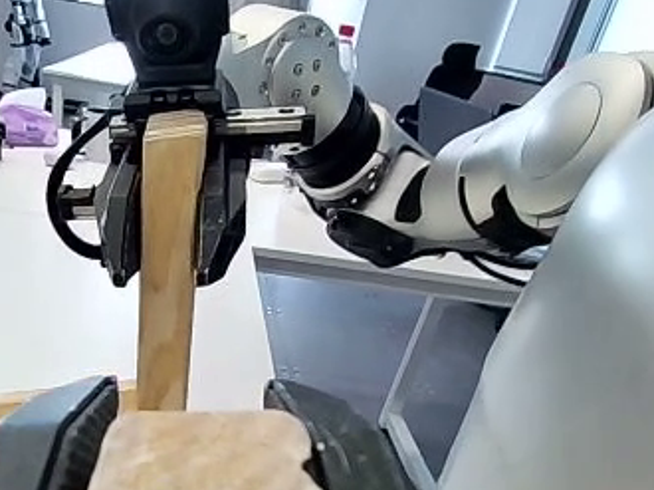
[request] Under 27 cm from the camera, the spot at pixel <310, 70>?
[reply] no
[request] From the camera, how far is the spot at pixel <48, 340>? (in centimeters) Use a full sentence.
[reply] The estimated depth of the spot at pixel <48, 340> from the camera is 54.2 cm.
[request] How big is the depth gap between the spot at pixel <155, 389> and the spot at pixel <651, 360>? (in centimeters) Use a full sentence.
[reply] Relative to the spot at pixel <651, 360>, the spot at pixel <155, 389> is further back by 5.6 cm.
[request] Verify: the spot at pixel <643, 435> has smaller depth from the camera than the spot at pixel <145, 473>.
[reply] no
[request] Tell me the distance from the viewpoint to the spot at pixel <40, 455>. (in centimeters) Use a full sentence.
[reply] Measured from the camera, the spot at pixel <40, 455> is 6.2 cm away.
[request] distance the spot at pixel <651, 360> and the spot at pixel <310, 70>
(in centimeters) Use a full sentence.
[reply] The real-world distance between the spot at pixel <651, 360> and the spot at pixel <310, 70> is approximately 25.5 cm.
